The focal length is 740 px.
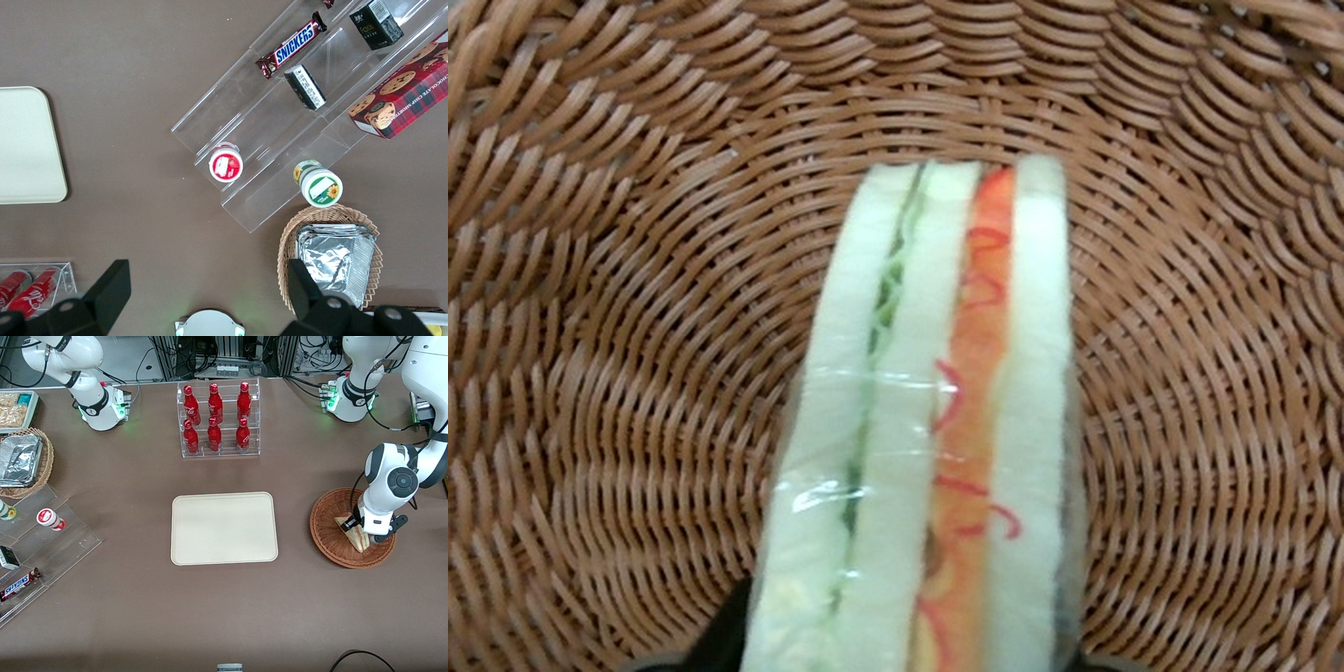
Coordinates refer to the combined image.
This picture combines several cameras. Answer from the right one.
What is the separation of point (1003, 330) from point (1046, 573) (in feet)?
0.147

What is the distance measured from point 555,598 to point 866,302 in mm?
153

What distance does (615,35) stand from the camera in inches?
6.61

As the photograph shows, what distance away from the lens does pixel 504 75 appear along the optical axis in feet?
0.547

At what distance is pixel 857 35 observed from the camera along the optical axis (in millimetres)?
181

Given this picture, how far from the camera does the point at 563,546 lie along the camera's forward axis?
0.737 feet

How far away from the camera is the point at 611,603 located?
22.4cm

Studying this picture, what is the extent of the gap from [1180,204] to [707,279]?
12.6cm

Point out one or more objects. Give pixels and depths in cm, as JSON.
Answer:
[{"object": "basket", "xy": [1295, 403], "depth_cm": 18.7}]

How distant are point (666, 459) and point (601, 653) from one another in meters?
0.066

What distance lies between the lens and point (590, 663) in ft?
0.731

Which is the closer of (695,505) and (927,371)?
(927,371)

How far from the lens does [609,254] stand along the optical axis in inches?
8.26

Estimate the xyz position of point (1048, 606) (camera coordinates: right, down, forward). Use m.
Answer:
(0.025, 0.045, 0.118)

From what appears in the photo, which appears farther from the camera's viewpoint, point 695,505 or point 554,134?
point 695,505

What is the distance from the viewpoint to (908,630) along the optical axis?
111 millimetres

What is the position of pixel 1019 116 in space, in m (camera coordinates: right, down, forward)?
(0.032, -0.055, 0.189)

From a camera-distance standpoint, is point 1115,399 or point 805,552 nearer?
point 805,552
